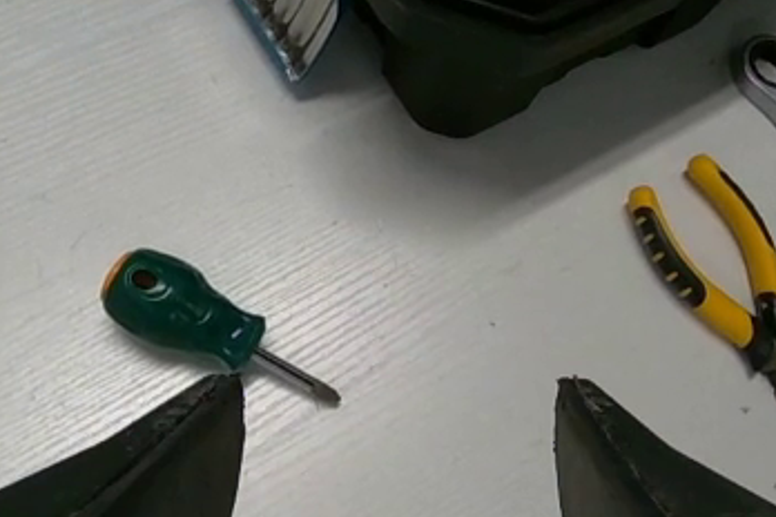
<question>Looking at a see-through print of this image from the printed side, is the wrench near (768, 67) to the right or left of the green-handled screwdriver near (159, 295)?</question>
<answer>right</answer>
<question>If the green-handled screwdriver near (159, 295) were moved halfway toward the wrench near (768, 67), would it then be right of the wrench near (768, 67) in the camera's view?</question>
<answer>no</answer>
